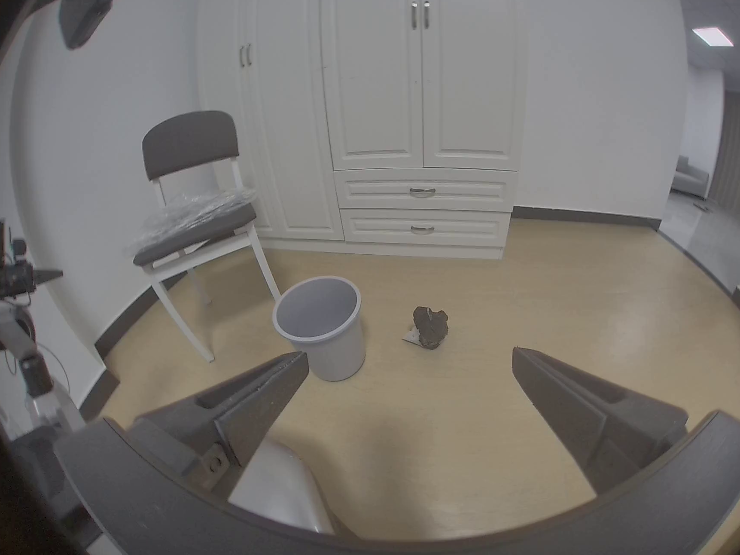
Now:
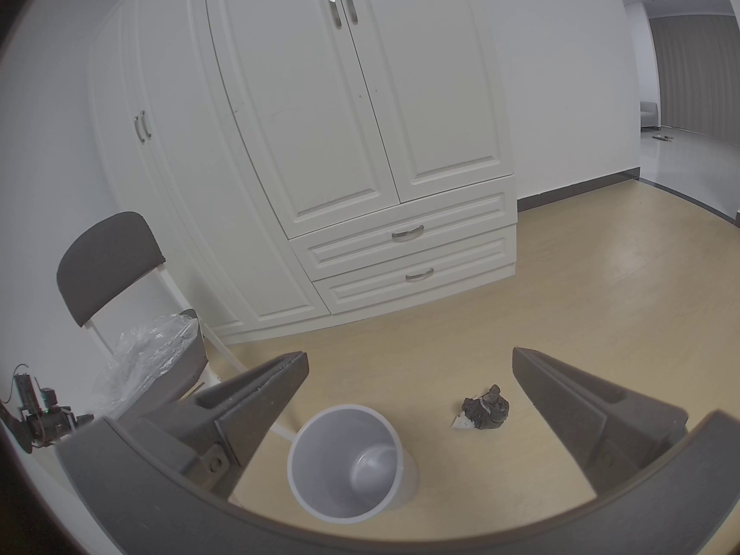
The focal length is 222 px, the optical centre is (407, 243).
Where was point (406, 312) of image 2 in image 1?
[403, 258]
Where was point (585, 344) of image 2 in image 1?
[534, 324]
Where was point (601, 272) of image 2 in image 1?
[576, 283]
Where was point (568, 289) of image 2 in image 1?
[540, 283]
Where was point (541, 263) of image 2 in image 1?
[528, 259]
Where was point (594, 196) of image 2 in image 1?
[605, 228]
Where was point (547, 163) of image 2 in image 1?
[568, 183]
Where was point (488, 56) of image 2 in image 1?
[519, 74]
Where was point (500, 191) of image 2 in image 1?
[503, 181]
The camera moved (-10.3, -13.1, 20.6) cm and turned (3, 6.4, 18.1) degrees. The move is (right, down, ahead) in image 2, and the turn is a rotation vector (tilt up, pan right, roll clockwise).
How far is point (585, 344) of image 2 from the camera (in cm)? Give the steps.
Match in image 1: (534, 324)
Lens distortion: too large to triangulate
Depth ≈ 54.1 cm
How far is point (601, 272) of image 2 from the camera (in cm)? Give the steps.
Match in image 1: (576, 283)
Lens distortion: too large to triangulate
Depth ≈ 74.6 cm
